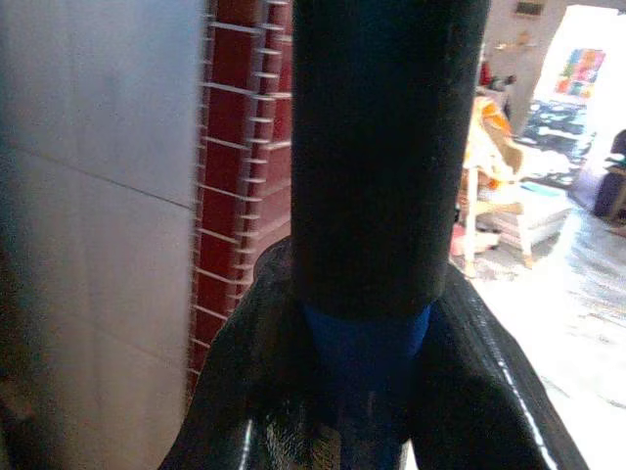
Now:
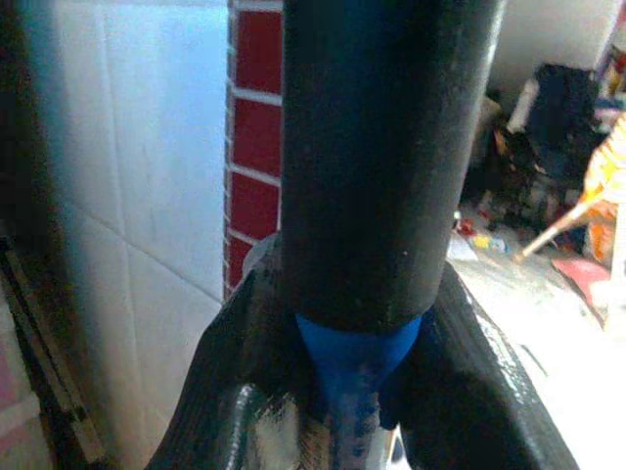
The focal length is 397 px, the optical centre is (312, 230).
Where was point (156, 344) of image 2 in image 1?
[124, 267]
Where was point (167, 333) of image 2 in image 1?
[139, 252]
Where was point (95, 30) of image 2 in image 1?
out of view
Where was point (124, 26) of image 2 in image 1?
out of view
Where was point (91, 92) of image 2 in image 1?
[56, 38]
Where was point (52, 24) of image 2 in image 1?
out of view
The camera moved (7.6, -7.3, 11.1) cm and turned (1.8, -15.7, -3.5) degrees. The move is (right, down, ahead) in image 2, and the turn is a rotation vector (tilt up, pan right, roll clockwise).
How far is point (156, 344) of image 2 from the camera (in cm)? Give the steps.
Match in image 1: (124, 267)
Lens distortion: small
With the camera's turn undone = (124, 267) rotated by (-1.8, 15.7, 3.5) degrees = (242, 269)
Disparity in x = 242 − 156 = 86 px
Pixels from centre = 242 − 312 = -70 px
Depth = (focal length × move right − pixels from centre × move ahead) / disparity = (397 × 7.6 − (-70) × 11.1) / 86 = (3017.2 − (-777)) / 86 = 3794.2 / 86 = 44.1 cm
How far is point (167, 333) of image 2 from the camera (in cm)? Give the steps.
Match in image 1: (139, 252)
Lens distortion: small
With the camera's turn undone = (139, 252) rotated by (-1.8, 15.7, 3.5) degrees = (256, 256)
Disparity in x = 256 − 167 = 89 px
Pixels from centre = 256 − 312 = -56 px
Depth = (focal length × move right − pixels from centre × move ahead) / disparity = (397 × 7.6 − (-56) × 11.1) / 89 = (3017.2 − (-621.6)) / 89 = 3638.8 / 89 = 40.9 cm
